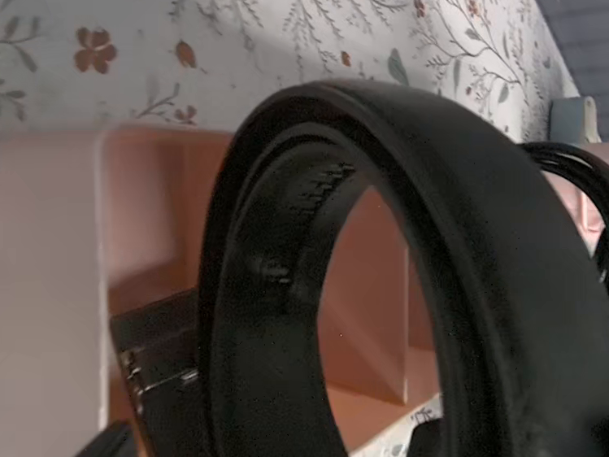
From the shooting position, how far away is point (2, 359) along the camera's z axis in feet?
0.622

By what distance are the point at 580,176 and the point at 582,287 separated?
23.8 centimetres

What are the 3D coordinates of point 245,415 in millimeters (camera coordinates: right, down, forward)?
(-15, 48, 168)

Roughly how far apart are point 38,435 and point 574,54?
69.8 centimetres

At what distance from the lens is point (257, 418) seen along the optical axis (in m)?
0.169

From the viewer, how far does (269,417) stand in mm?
170

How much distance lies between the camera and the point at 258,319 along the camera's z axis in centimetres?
17.1

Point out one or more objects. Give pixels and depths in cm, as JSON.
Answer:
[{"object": "belt", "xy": [528, 327], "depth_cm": 8.5}]

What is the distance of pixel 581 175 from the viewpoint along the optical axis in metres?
0.300

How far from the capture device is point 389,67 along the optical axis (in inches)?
13.74

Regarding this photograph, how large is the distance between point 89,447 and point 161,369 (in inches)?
3.86

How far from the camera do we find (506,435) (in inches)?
3.33

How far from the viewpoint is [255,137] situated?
13.9 cm

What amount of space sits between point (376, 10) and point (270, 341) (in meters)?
0.235

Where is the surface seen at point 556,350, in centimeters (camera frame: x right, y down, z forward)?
(4.1, 1.8, 8.7)
